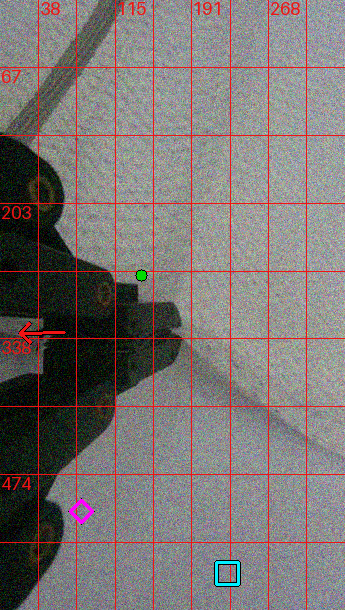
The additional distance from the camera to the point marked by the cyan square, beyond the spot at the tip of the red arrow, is 1.5 inches.
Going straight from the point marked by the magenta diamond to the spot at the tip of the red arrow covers 3.1 inches.
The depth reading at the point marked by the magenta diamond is 4.9 inches.
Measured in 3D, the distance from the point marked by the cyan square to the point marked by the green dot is 5.4 inches.
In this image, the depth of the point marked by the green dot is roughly 5.0 inches.
